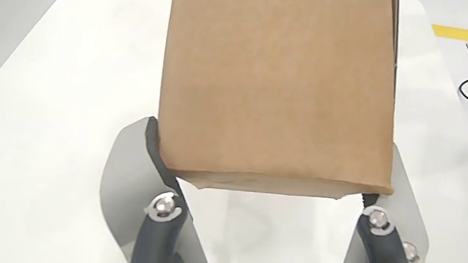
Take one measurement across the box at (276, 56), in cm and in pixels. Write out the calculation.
True size ≈ 8.0 cm
Opposite edges: (165, 49), (394, 65)
Apparent size = √((394 - 165)² + (65 - 49)²) = 230 px
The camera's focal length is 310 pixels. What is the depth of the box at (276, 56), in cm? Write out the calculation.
Depth = focal length × true size / apparent size = 310 × 8.0 / 230 = 10.8 cm
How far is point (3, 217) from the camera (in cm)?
26.5
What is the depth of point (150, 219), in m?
0.086
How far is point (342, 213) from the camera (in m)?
0.307
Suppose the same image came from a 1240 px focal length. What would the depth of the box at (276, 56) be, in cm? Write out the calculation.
Depth = focal length × true size / apparent size = 1240 × 8.0 / 230 = 43.1 cm
